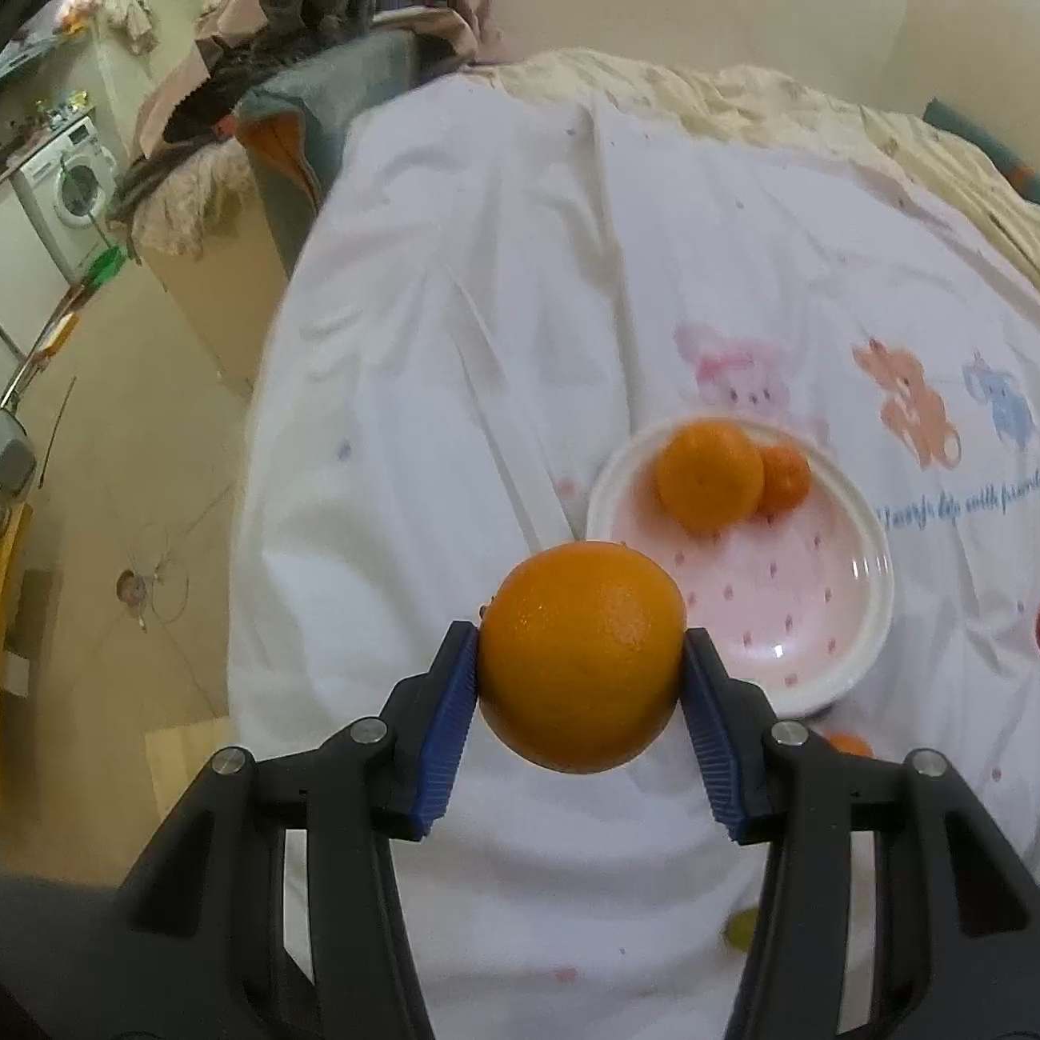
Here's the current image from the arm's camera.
**Question:** Need the farther of the pink strawberry-print plate at (794,594) and the large orange at (581,634) from the camera.
**Answer:** pink strawberry-print plate

**Question:** Quick check: width of the large orange at (581,634)? Report lengths in mm. Leave out the unit.
**Answer:** 46

